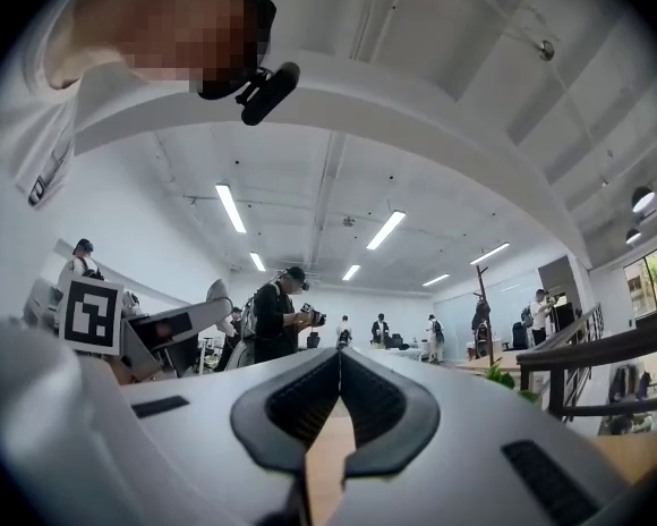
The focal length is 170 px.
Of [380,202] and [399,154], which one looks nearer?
[399,154]

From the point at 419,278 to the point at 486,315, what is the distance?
5.522 metres

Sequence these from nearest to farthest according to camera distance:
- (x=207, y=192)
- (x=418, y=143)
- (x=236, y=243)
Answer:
(x=418, y=143)
(x=207, y=192)
(x=236, y=243)

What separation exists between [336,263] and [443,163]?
5059mm

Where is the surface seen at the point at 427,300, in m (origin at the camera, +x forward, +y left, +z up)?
(5.830, -3.753, -1.445)

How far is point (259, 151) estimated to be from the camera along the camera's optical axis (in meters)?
2.179

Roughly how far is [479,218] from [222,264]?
24.124 ft

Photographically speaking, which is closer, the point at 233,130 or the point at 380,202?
the point at 233,130

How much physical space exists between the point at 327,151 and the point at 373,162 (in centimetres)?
81.3

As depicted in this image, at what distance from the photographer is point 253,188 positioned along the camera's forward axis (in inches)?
112.68

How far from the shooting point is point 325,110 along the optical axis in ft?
2.329

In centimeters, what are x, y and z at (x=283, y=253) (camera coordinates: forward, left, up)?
(520.2, 137.6, 29.7)

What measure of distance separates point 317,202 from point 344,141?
4.230 ft

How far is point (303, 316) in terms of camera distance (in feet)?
4.293

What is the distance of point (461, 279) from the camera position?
5.010 metres

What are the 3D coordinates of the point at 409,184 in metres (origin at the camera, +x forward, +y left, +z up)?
(2.768, -1.457, 1.444)

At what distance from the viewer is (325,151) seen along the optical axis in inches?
85.79

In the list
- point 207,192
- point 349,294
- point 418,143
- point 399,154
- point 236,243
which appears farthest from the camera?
point 349,294

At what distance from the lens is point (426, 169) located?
7.944 feet

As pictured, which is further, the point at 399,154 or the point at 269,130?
the point at 399,154

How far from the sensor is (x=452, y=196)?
9.320 ft

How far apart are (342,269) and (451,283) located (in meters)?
4.046

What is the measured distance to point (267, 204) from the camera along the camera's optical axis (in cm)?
324.7
